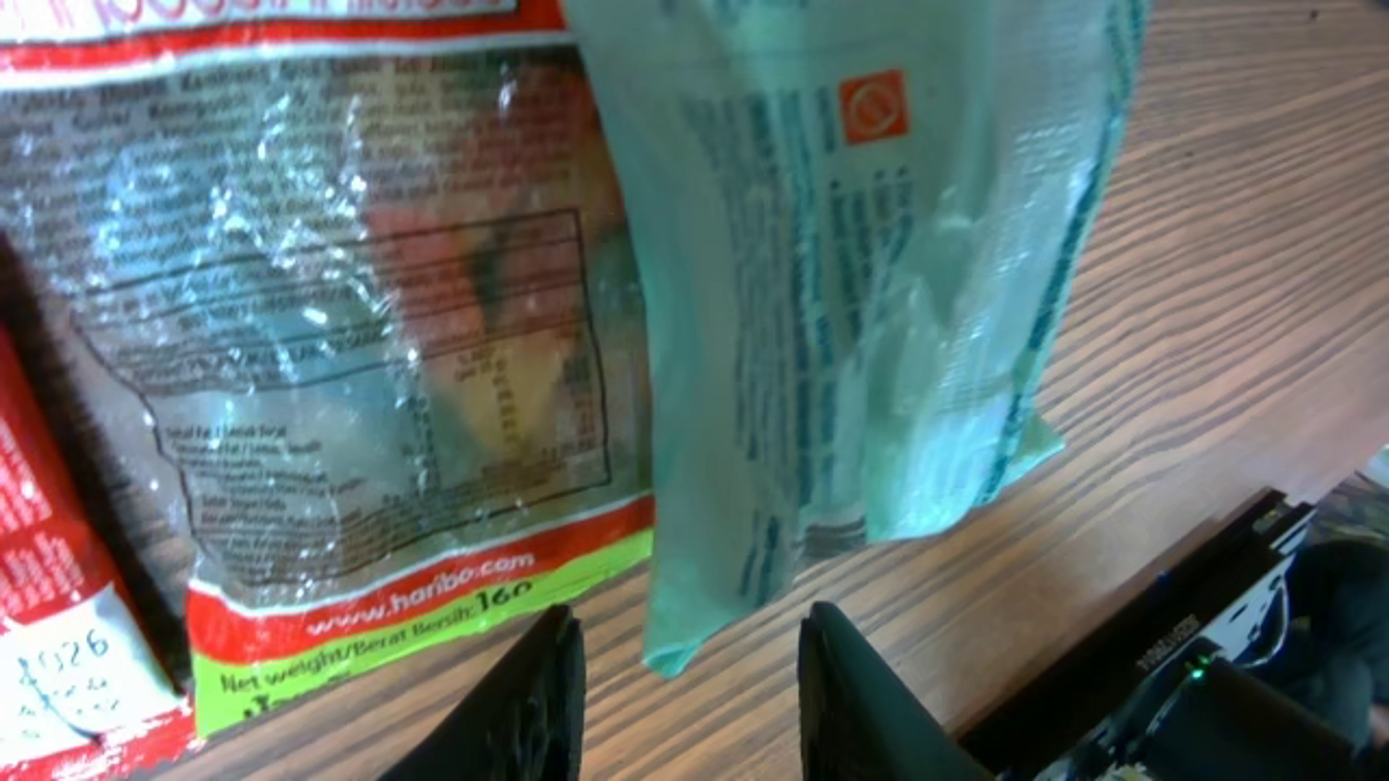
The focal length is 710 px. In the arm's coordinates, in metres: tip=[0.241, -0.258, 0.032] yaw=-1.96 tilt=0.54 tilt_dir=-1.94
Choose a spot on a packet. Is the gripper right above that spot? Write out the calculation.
Packet: at (315, 220)
Spot straight below the gripper: (672, 620)
Error right in the image ≈ -0.032 m
Error up in the image ≈ 0.054 m
Image right, in the arm's axes = (cos(yaw), sin(yaw)) = (cos(-1.96), sin(-1.96)) = (-0.379, -0.925)
Image up, in the arm's axes = (-sin(yaw), cos(yaw)) = (0.925, -0.379)
Move = error right * image right + error up * image up = -0.032 * (-0.379, -0.925) + 0.054 * (0.925, -0.379) = (0.062, 0.009) m
Goal = tip + move = (0.241, -0.258) + (0.062, 0.009) = (0.303, -0.249) m
Length of the move = sqrt(0.062^2 + 0.009^2) = 0.063 m
Lined up (within 0.02 m)? 0.063 >= 0.02, so no
